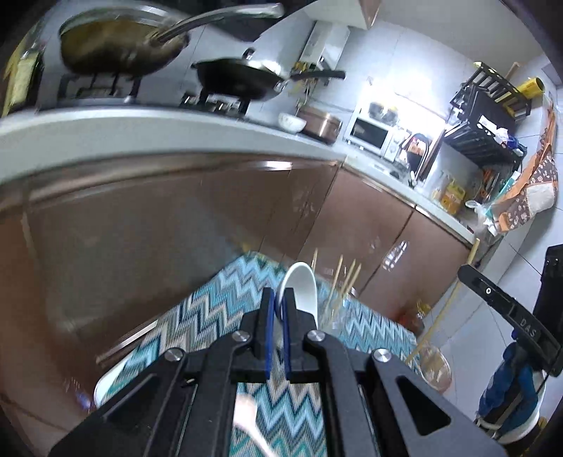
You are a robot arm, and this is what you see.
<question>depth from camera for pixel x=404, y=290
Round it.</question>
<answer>Looks like 107 cm.</answer>
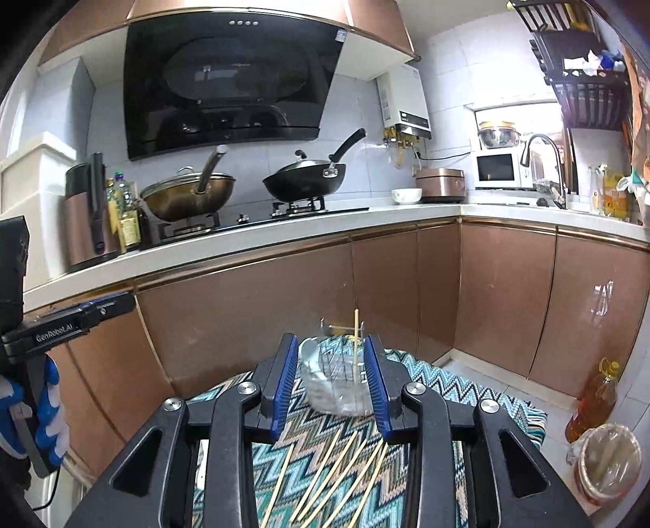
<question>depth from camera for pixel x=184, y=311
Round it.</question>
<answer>Looks like 49 cm.</answer>
